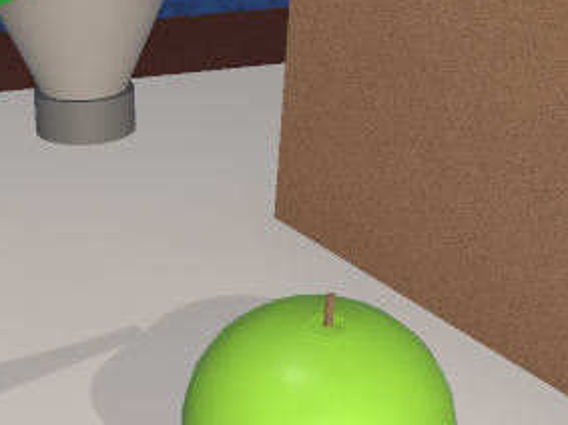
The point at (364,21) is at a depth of 47.7 cm.
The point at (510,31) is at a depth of 42.9 cm.
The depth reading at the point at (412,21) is 45.9 cm.
